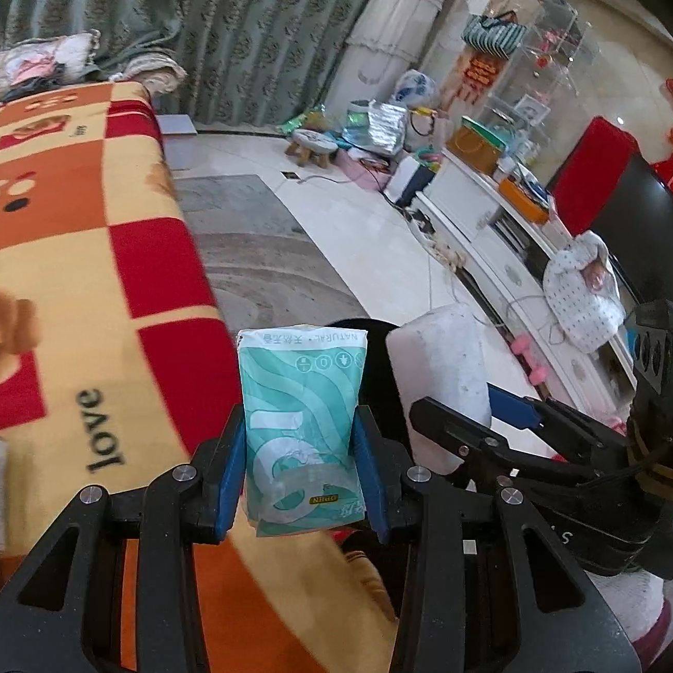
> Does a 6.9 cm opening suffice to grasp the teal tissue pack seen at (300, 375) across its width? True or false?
True
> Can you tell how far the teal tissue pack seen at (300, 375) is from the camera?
105 mm.
